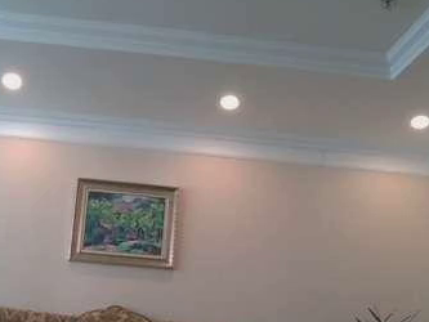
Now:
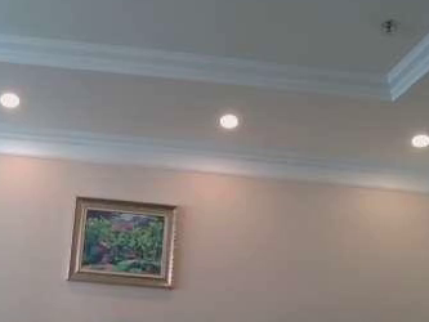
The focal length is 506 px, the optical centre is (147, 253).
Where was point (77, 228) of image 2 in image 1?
[79, 210]
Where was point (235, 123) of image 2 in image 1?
[236, 103]
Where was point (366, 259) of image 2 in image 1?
[366, 241]
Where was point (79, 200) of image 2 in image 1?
[80, 181]
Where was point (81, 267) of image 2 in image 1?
[83, 248]
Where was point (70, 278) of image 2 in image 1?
[71, 259]
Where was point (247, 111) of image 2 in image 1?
[249, 91]
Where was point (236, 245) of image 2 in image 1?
[237, 226]
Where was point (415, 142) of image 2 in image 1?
[414, 123]
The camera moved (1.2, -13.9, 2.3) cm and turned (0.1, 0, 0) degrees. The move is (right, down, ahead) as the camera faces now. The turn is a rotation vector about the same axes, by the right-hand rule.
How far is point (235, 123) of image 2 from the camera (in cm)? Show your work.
Same point in image 1: (236, 103)
Lens distortion: small
Corrected for the turn = (236, 103) rotated by (-0.1, 0, 0) degrees = (236, 104)
Disparity in y = 104 − 123 = -19 px
Pixels from centre = 104 − 253 = -149 px
Depth = (focal length × move down − pixels from centre × move ahead) / disparity = (506 × (-13.9) − (-149) × 2.3) / (-19) = (-7033.4 − (-342.7)) / (-19) = -6690.7 / (-19) = 352.1 cm
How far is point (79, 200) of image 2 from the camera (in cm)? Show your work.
Same point in image 1: (80, 181)
Lens distortion: small
Corrected for the turn = (80, 181) rotated by (-0.1, 0, 0) degrees = (80, 182)
Disparity in y = 182 − 200 = -18 px
Pixels from centre = 182 − 253 = -71 px
Depth = (focal length × move down − pixels from centre × move ahead) / disparity = (506 × (-13.9) − (-71) × 2.3) / (-18) = (-7033.4 − (-163.3)) / (-18) = -6870.1 / (-18) = 381.7 cm
